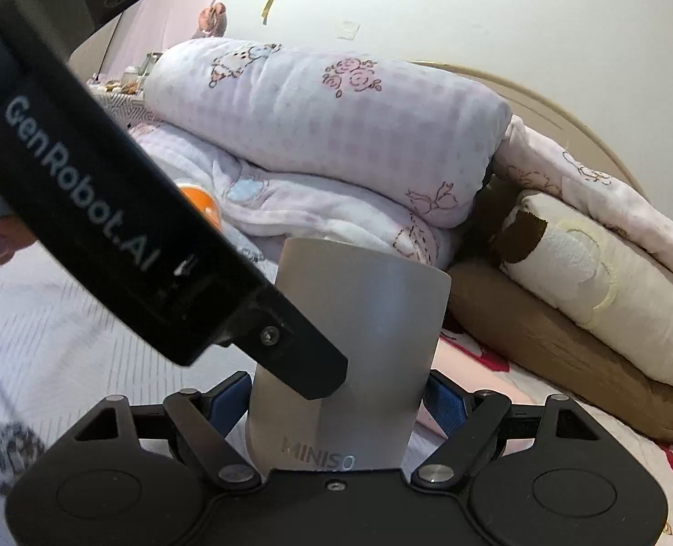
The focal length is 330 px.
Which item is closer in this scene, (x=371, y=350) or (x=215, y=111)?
(x=371, y=350)

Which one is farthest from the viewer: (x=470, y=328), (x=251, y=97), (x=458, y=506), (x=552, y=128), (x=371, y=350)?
(x=552, y=128)

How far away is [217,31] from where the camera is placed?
105.2 cm

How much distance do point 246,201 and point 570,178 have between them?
0.459 m

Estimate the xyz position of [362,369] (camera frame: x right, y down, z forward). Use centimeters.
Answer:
(0.8, 2.9, 9.9)

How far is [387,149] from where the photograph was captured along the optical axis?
372 mm

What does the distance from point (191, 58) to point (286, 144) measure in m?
0.265

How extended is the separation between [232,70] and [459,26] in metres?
0.782

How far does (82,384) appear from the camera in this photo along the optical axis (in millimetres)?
146

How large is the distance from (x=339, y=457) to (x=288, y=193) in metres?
0.375

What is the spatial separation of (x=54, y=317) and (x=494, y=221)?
62.9cm

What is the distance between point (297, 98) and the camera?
1.277 ft

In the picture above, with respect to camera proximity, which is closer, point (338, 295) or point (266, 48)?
point (338, 295)

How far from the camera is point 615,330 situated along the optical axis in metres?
0.359

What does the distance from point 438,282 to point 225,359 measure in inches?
6.68

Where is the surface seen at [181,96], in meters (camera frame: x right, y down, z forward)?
(-0.248, -0.292, 0.452)

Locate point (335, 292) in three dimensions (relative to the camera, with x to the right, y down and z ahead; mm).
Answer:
(0, 6, 101)

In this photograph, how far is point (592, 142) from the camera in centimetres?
64.0

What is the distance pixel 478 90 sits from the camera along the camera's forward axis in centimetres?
34.0

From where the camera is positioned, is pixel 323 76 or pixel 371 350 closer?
pixel 371 350

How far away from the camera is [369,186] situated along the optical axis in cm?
42.1

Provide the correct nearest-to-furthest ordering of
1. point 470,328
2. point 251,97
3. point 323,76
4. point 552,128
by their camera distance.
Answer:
point 323,76
point 251,97
point 470,328
point 552,128

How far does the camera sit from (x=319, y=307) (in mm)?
102
